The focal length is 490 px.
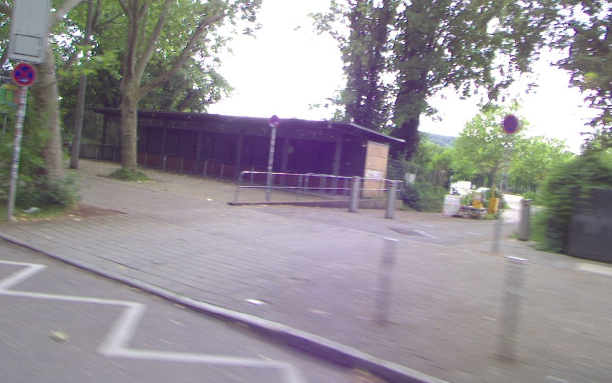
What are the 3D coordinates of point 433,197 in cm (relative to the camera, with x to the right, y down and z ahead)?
(768, 34, 2899)

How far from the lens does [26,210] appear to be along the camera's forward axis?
9481 millimetres

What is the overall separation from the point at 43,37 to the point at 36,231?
11.2 ft

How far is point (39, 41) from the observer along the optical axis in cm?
1092

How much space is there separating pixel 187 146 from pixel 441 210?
52.2ft

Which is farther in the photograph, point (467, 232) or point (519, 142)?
point (519, 142)

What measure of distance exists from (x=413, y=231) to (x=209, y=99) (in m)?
33.2

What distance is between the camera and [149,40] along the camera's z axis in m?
20.5

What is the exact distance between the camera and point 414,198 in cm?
2631

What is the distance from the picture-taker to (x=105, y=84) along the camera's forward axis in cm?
3952

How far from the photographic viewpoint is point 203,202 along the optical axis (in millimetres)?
14549

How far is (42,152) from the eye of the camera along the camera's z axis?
9910 millimetres

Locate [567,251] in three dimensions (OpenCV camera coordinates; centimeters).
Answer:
(647, 142, 1182)

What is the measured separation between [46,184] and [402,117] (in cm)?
2179

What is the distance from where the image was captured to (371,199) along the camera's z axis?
71.9ft

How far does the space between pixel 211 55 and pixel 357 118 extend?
15714 millimetres

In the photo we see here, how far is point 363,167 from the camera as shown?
75.9 feet

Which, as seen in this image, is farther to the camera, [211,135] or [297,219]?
[211,135]

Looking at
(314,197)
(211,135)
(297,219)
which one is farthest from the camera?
(211,135)

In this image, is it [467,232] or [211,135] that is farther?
[211,135]

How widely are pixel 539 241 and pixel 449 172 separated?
2273cm

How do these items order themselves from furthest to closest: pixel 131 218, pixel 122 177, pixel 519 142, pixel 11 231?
1. pixel 519 142
2. pixel 122 177
3. pixel 131 218
4. pixel 11 231

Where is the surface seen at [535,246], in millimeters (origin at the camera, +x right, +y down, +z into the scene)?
(6110, 1404, 12793)
